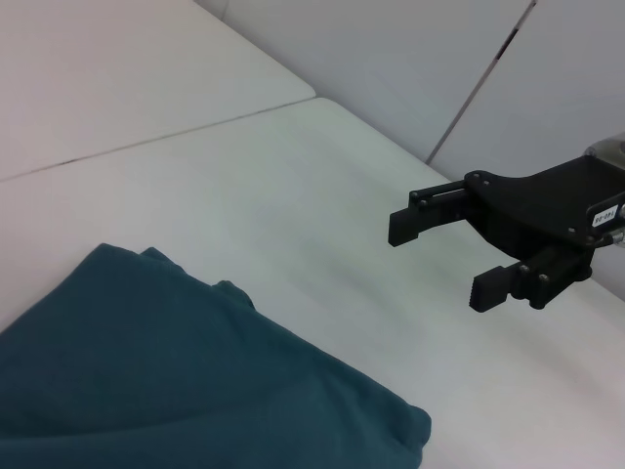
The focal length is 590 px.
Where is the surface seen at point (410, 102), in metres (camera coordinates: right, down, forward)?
(0.146, -0.191, 0.830)

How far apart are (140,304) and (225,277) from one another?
7.9cm

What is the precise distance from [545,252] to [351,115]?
1.788 feet

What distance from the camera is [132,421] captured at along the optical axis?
1.056 feet

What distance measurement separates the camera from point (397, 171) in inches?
30.18

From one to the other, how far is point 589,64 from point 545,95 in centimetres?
5.9

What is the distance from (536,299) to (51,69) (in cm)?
47.9

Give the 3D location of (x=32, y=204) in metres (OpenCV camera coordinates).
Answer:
(-0.190, -0.024, 0.418)

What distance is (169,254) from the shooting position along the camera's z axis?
1.450 feet

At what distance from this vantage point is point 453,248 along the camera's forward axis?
0.665 metres

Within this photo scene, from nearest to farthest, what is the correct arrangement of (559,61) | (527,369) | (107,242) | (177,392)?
(177,392)
(107,242)
(527,369)
(559,61)

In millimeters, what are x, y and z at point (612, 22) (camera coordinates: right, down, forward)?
(352, -248, 688)

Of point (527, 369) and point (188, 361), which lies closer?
point (188, 361)

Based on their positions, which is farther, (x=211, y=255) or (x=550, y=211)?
(x=211, y=255)

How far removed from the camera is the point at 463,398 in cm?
46.8

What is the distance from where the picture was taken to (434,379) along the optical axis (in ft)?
1.539

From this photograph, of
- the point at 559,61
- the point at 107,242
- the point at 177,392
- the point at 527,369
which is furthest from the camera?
the point at 559,61

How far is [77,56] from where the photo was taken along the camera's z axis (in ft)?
2.009

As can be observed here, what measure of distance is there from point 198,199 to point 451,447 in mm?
281

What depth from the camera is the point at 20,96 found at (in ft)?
1.674

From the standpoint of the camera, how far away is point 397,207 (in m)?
0.680

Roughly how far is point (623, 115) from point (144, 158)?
1.821ft

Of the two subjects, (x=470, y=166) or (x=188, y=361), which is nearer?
(x=188, y=361)
